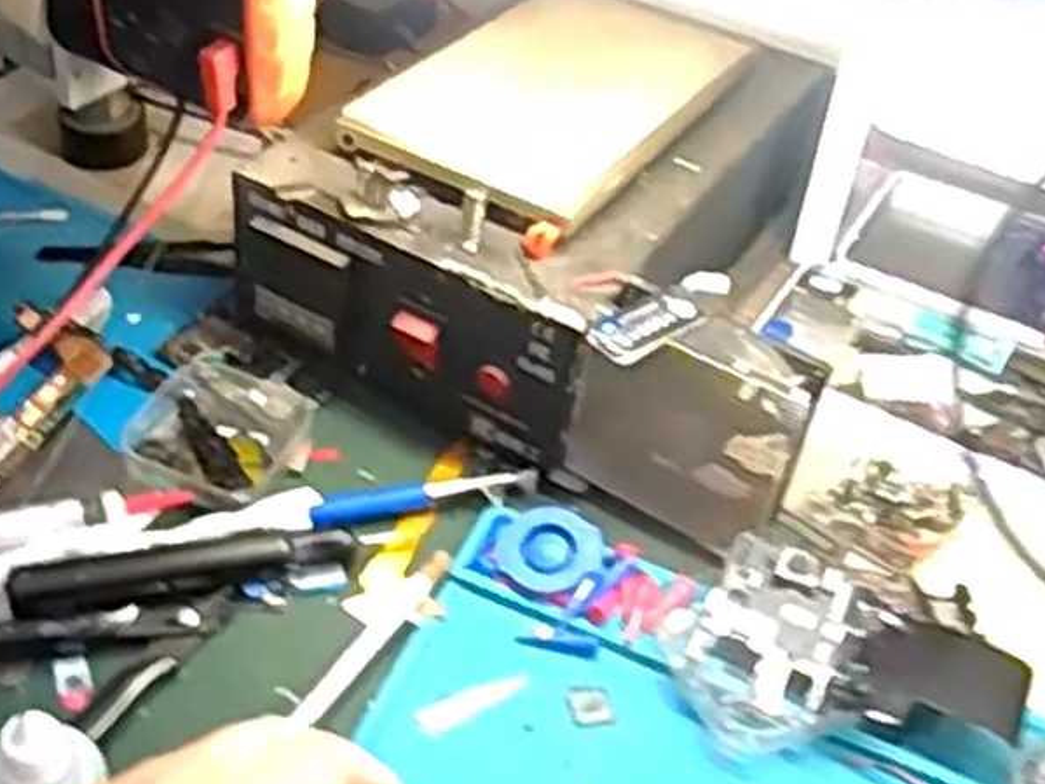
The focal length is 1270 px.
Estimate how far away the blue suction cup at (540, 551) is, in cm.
46.9
